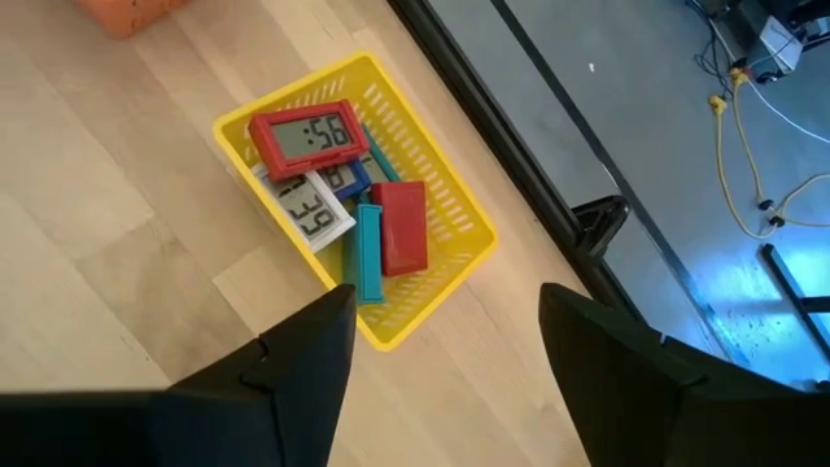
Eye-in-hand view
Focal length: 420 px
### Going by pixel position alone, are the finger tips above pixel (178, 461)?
Yes.

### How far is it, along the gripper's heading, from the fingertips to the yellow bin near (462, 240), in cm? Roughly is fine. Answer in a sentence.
Projected onto the approach axis, the distance from the fingertips to the yellow bin near (462, 240) comes to 18 cm.

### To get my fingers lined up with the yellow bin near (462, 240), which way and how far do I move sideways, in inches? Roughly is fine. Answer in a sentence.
The left/right gap between the gripper fingers and the yellow bin near (462, 240) measures 1 in to the right.

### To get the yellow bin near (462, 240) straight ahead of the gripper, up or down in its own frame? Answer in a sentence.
In gripper coordinates, pointing straight at the yellow bin near (462, 240) requires the gripper to move down.

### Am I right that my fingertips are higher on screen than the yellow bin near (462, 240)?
No.

